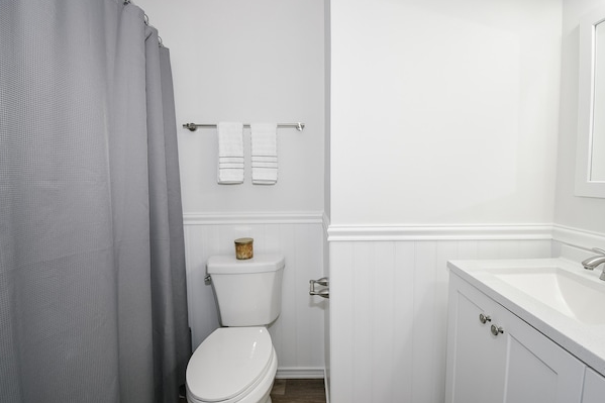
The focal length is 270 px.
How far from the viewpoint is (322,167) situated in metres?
1.65

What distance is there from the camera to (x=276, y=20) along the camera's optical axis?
62.1 inches

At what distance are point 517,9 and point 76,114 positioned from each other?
171 centimetres

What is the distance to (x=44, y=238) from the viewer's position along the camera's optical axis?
2.61 ft

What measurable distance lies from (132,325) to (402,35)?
1638 millimetres

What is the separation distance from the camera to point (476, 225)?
1162mm

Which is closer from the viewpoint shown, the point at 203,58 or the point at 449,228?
the point at 449,228

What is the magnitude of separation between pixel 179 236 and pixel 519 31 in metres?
1.88

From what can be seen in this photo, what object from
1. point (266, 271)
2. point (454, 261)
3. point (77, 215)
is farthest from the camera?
point (266, 271)

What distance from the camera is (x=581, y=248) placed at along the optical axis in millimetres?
1029

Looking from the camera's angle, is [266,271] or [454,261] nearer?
[454,261]

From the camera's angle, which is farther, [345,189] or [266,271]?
[266,271]

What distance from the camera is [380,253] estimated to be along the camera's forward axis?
117 cm

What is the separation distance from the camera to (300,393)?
1583 millimetres

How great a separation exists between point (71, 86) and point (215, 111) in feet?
2.56

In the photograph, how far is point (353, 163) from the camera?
115 centimetres

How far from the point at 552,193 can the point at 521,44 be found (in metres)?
0.64

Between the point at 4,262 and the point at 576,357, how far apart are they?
51.4 inches

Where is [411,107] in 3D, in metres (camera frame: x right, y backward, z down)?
(0.46, -1.14, -0.39)

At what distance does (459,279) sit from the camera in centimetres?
98

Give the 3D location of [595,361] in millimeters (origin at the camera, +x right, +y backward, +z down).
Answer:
(548, -494, 298)

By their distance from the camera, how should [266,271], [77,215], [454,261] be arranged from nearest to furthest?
[77,215]
[454,261]
[266,271]

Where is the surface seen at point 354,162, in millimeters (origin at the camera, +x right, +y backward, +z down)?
(221, -1150, -167)
